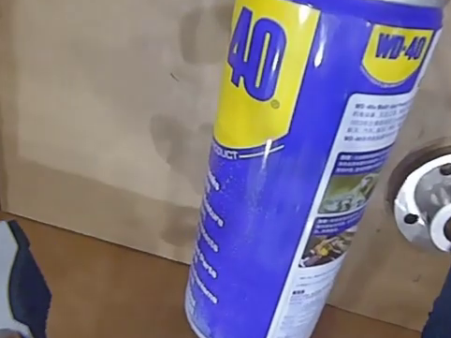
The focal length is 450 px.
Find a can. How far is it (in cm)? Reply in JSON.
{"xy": [295, 131], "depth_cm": 13.1}
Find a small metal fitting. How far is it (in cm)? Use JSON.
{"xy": [442, 192], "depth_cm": 19.1}
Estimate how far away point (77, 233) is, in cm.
25.1
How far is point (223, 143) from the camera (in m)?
0.150
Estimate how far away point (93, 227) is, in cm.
24.8
